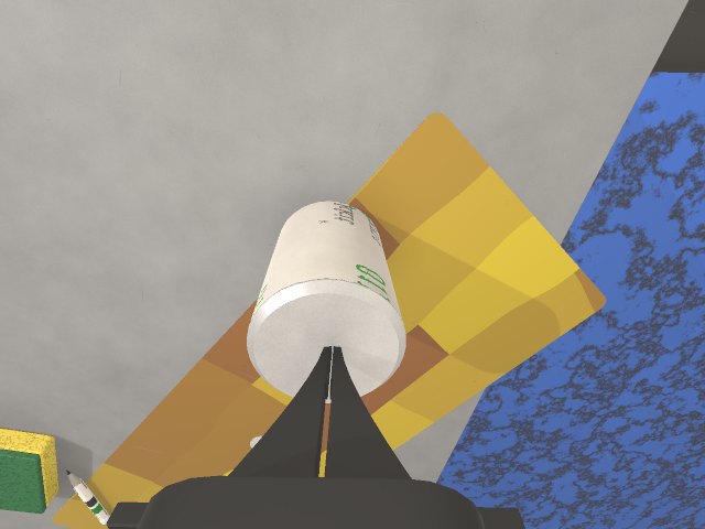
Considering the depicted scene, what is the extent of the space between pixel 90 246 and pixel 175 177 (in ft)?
0.278

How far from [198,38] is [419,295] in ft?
0.726

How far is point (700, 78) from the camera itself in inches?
33.90

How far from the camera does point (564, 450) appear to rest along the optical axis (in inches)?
61.74

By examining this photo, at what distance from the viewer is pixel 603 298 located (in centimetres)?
29.1

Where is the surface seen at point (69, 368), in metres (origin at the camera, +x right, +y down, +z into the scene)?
(-0.242, 0.089, 0.302)

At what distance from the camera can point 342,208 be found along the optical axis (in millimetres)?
226

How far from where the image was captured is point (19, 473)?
0.327 meters

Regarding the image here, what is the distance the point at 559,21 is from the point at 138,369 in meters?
0.393

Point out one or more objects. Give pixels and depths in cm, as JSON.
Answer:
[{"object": "sponge", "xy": [26, 471], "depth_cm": 32.6}, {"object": "can", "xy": [326, 301], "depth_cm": 14.7}, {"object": "pen", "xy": [88, 498], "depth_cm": 38.0}]

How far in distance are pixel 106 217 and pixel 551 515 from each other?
2.405 metres

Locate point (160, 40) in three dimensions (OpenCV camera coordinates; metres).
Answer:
(-0.105, -0.123, 0.193)

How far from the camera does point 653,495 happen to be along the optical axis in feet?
5.867

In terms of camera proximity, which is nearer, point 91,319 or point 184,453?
point 91,319

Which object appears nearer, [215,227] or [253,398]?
[215,227]

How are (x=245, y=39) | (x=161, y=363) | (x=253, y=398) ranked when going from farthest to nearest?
(x=253, y=398), (x=161, y=363), (x=245, y=39)

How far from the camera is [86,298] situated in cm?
26.9

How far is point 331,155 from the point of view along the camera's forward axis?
0.744ft
